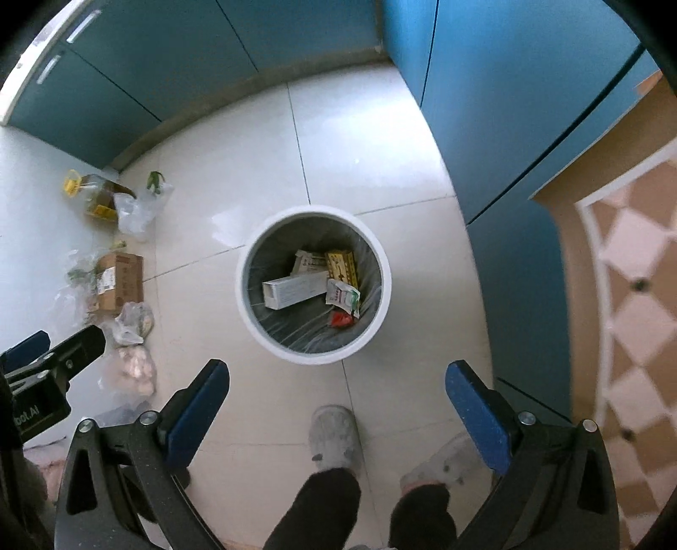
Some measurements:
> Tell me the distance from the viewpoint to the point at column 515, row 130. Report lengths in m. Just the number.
0.233
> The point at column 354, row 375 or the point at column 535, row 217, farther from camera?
point at column 354, row 375
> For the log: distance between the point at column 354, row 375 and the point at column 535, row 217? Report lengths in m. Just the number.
0.527
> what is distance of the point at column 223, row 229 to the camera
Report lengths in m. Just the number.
0.714
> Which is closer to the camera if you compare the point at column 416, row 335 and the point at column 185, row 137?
point at column 416, row 335
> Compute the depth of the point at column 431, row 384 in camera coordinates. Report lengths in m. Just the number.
0.593
